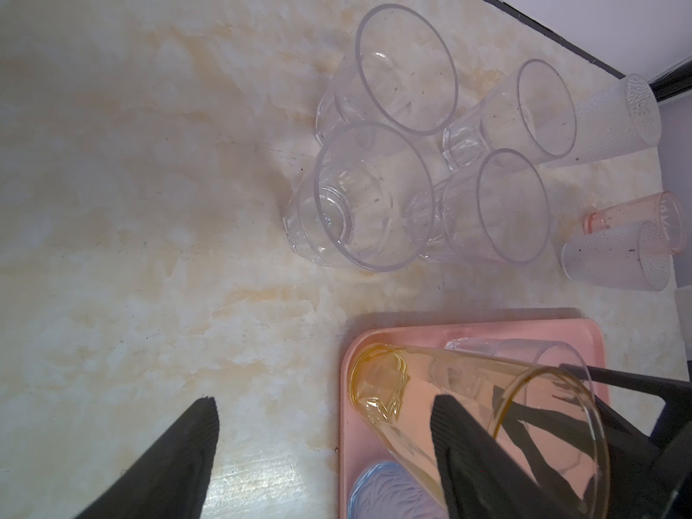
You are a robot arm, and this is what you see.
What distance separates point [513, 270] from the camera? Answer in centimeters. That's 36.8 centimeters.
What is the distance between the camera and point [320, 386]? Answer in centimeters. Roughly 24.1 centimeters from the viewpoint.
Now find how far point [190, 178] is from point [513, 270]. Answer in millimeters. It's about 355 millimeters.
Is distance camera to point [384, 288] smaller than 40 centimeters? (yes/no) Yes.
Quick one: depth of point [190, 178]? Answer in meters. Around 0.204 meters.
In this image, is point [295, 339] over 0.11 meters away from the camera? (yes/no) Yes.
